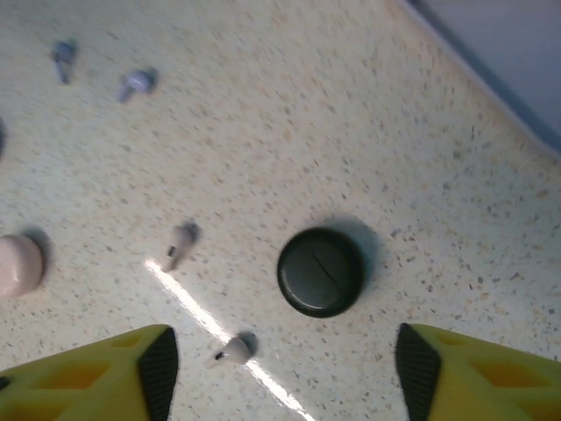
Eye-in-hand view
The extra depth of the spot at pixel (273, 15) over the small round black case @ (322, 271) is 0.04 metres.
The distance from the camera to the spot at pixel (529, 241) is 0.17 metres.
The spot at pixel (224, 346) has a depth from the camera of 0.22 metres.
Of the spot at pixel (390, 353) and the spot at pixel (52, 125), nearest the camera position is the spot at pixel (390, 353).
